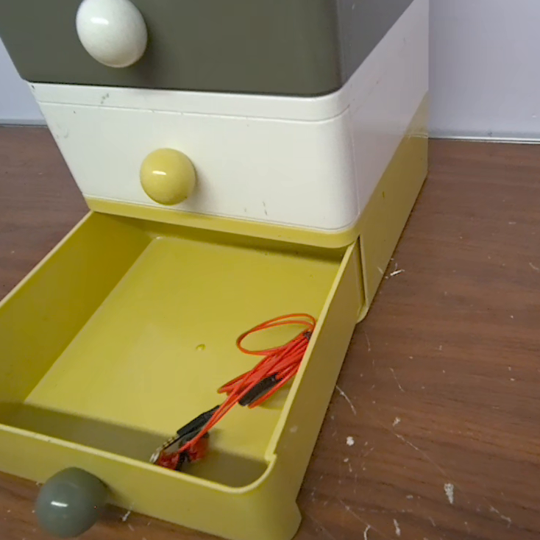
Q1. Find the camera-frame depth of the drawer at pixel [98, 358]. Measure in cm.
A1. It's about 33.1cm away.

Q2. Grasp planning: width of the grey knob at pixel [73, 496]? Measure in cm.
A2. My estimate is 2.9cm.

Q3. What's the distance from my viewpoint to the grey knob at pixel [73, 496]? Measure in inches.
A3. 8.9in or so.

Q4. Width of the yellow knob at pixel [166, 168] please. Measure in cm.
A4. Looks like 2.9cm.

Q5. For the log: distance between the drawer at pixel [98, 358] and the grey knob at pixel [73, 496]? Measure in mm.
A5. Roughly 121mm.

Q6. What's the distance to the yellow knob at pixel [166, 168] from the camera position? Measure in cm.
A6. Around 26.9cm.

